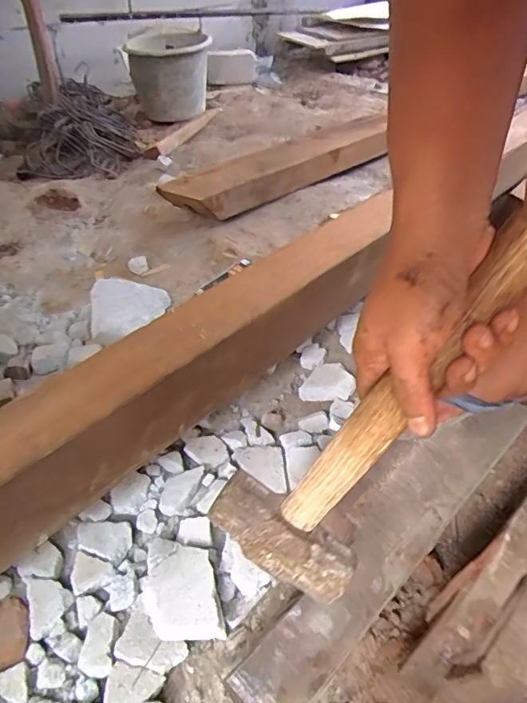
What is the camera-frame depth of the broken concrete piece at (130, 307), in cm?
76.7
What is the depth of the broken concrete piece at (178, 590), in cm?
47.0
